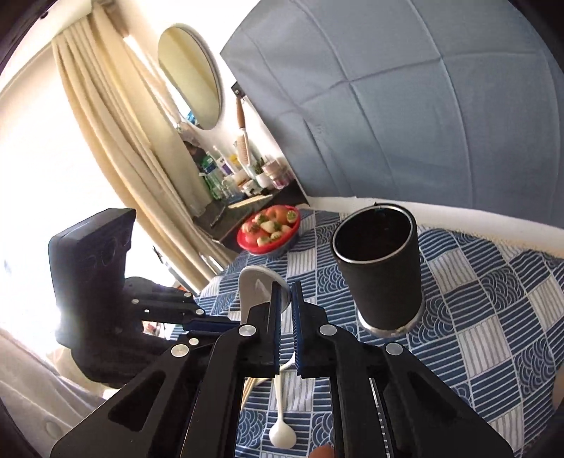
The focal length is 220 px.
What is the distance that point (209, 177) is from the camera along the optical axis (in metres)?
1.076

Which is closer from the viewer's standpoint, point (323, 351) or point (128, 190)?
point (323, 351)

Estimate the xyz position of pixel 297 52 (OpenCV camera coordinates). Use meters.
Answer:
(0.038, -0.417, 0.366)

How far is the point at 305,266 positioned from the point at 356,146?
312 millimetres

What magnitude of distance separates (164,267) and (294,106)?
1383mm

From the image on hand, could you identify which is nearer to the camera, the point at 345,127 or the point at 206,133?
the point at 345,127

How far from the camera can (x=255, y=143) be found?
796 millimetres

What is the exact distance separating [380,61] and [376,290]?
38.4 cm

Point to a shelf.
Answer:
(235, 215)

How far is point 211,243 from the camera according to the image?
1212 millimetres

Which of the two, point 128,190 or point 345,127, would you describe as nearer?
point 345,127

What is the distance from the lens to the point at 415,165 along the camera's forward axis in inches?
14.85

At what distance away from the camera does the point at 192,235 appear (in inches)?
45.88

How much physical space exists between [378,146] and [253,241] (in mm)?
382

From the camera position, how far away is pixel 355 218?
276 mm

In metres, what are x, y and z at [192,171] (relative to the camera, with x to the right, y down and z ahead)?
(-0.519, -0.367, 1.163)

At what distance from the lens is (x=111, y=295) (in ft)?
0.410

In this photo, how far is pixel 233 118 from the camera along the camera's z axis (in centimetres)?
76.2
